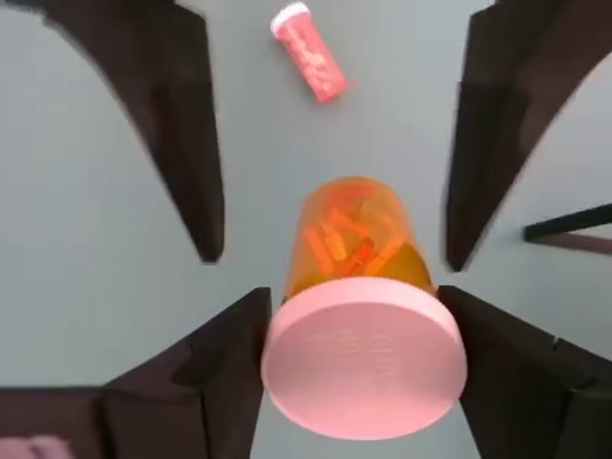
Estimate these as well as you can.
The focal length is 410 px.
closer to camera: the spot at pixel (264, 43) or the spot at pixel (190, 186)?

the spot at pixel (190, 186)

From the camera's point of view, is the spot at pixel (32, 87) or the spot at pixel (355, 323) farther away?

the spot at pixel (32, 87)

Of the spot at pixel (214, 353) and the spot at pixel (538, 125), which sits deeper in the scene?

the spot at pixel (538, 125)

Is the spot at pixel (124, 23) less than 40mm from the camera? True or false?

false

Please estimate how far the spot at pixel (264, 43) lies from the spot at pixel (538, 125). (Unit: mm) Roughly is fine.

233mm

